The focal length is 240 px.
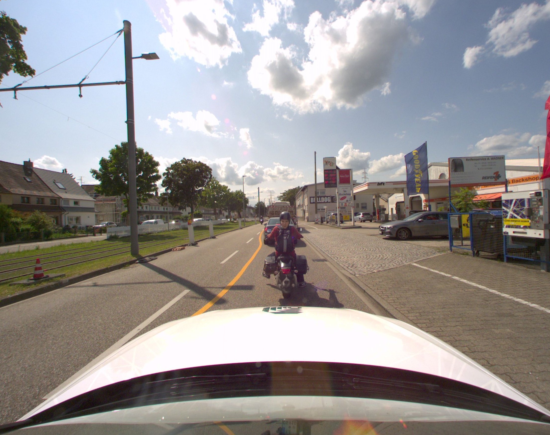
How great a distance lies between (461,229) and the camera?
7688 mm

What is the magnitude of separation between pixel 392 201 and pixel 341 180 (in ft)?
91.4

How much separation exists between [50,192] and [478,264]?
163ft

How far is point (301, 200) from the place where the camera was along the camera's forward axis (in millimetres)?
67073

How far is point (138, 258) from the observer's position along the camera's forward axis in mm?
9612

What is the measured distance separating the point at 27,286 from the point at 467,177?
517 inches

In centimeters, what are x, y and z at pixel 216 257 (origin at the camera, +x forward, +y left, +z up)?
(940, 227, -152)

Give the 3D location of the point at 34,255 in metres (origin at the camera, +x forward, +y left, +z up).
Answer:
(12.78, 12.56, -1.94)

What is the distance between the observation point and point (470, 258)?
22.3 feet

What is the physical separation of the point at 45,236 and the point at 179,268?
2624 centimetres

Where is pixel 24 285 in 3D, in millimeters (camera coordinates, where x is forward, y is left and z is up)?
(5891, 6029, -1607)

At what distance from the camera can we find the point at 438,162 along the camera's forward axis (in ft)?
109

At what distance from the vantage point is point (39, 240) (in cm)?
2349

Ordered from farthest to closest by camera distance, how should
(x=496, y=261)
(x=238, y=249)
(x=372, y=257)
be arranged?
(x=238, y=249), (x=372, y=257), (x=496, y=261)

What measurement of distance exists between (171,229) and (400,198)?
130ft

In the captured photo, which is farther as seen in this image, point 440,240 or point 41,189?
point 41,189

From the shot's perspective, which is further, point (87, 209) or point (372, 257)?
point (87, 209)

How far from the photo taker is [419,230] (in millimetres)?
11893

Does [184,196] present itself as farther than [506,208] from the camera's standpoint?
Yes

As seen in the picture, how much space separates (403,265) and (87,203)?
50.7 meters

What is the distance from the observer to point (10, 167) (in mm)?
34113

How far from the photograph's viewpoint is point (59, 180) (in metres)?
40.6

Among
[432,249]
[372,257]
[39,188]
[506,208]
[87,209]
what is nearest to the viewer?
[506,208]
